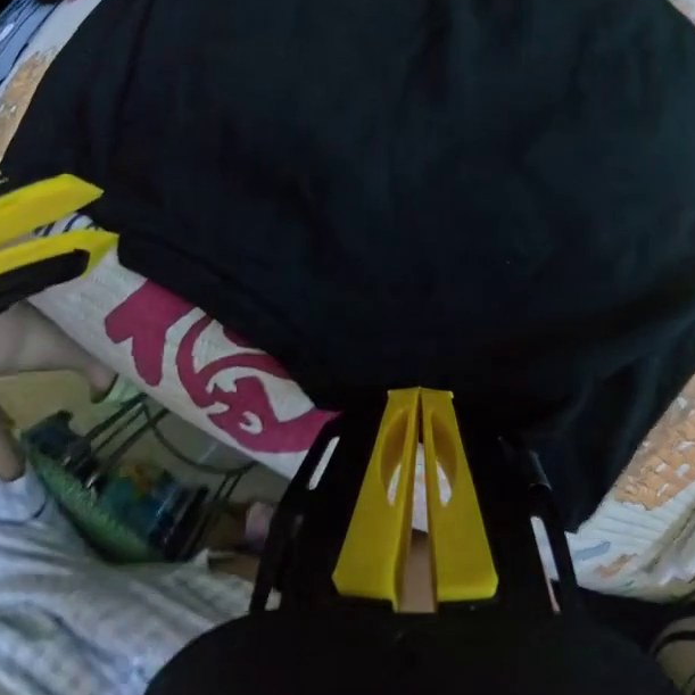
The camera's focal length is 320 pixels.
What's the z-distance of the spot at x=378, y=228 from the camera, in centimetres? 15.6 cm
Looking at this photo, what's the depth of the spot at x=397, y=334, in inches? 6.6 in
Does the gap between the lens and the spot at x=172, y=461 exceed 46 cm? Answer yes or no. yes
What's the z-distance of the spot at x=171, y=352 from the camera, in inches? 7.9 in
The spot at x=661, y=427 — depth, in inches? 6.3 in
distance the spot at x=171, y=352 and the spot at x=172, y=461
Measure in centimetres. 82.0 cm
